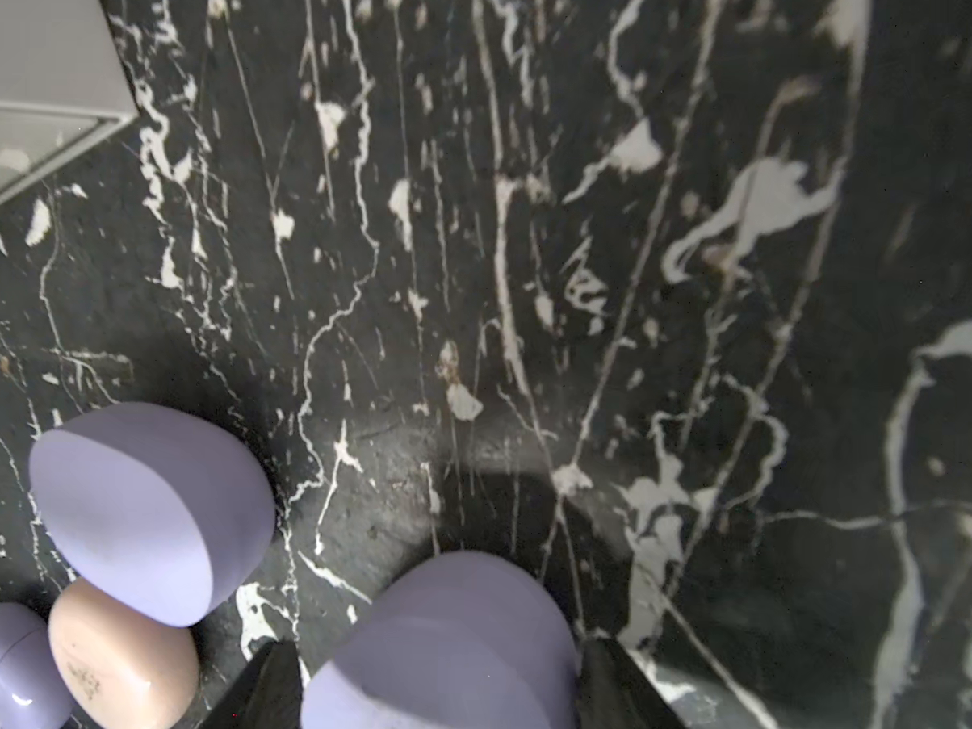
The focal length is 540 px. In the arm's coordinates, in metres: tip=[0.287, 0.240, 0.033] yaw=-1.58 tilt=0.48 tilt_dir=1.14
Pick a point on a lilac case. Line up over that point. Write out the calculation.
Lilac case: pixel (20, 696)
Spot straight below the gripper: (444, 666)
Offset right in the image ≈ -0.164 m
Offset up in the image ≈ -0.083 m
Image right, in the arm's axes = (cos(yaw), sin(yaw)) = (cos(-1.58), sin(-1.58)) = (-0.009, -1.000)
Image up, in the arm's axes = (-sin(yaw), cos(yaw)) = (1.000, -0.009)
Move = offset right × image right + offset up × image up = -0.164 × (-0.009, -1.000) + (-0.083) × (1.000, -0.009) = (-0.082, 0.165) m
New position = tip + move = (0.287, 0.240) + (-0.082, 0.165) = (0.205, 0.405) m
Distance to move = √((-0.082)² + 0.165²) = 0.184 m
Lined up to begin with (within 0.02 m)? 0.184 ≥ 0.02, so no
